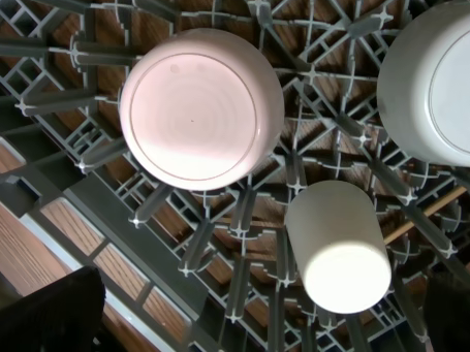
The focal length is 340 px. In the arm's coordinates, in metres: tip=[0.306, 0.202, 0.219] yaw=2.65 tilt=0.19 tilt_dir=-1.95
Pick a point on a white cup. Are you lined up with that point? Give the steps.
White cup: pixel (334, 231)
Spot straight below the gripper: (268, 160)
Gap right in the image ≈ 0.043 m
Gap up in the image ≈ -0.040 m
Image right, in the arm's axes = (cos(yaw), sin(yaw)) = (cos(2.65), sin(2.65)) = (-0.882, 0.472)
Image up, in the arm's axes = (-sin(yaw), cos(yaw)) = (-0.472, -0.882)
Move = gap right * image right + gap up * image up = 0.043 * (-0.882, 0.472) + (-0.040) * (-0.472, -0.882) = (-0.019, 0.056) m
Target = tip + move = (0.306, 0.202) + (-0.019, 0.056) = (0.287, 0.258) m
Distance to move = sqrt((-0.019)^2 + 0.056^2) = 0.059 m
Lined up (within 0.02 m)? 0.059 >= 0.02, so no
